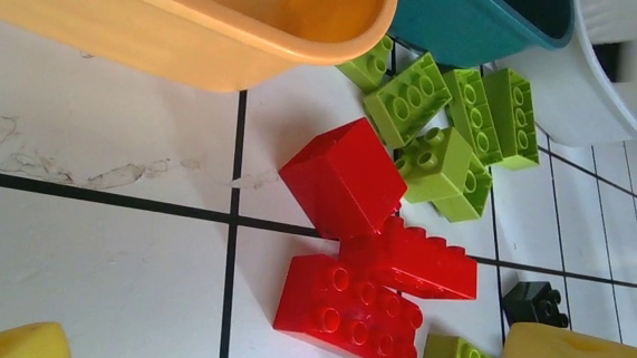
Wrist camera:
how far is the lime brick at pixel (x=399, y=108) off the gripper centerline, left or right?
right 64 millimeters

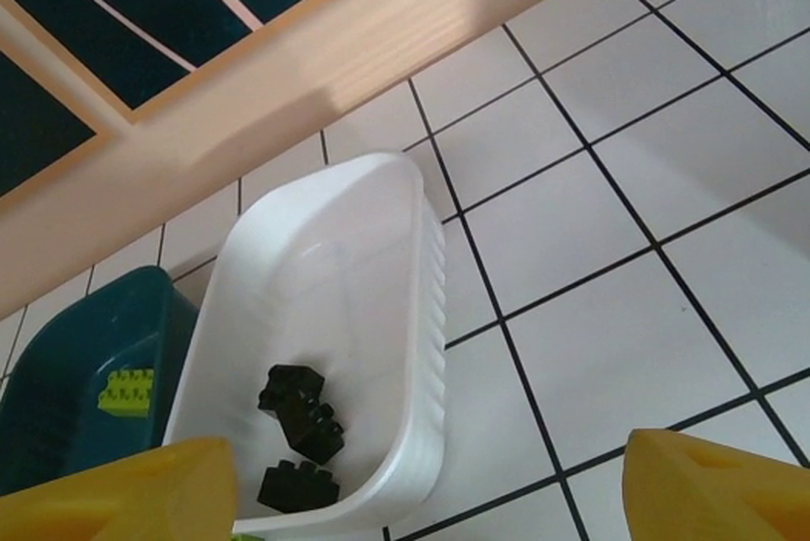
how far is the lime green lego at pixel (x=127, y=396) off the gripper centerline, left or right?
left 220 millimeters

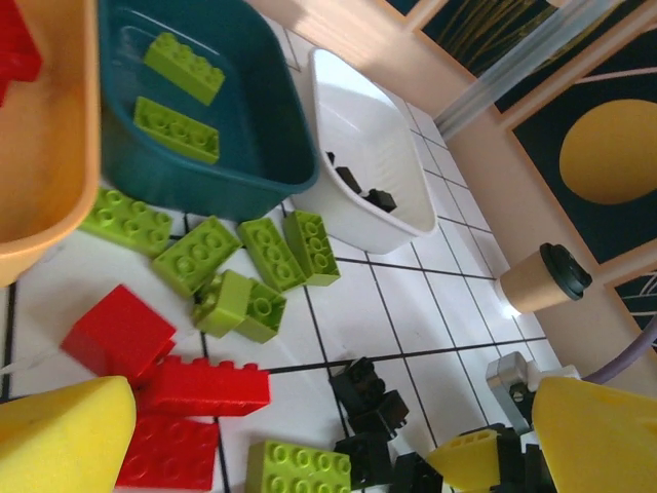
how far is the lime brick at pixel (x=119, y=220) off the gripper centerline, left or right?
left 131 millimeters

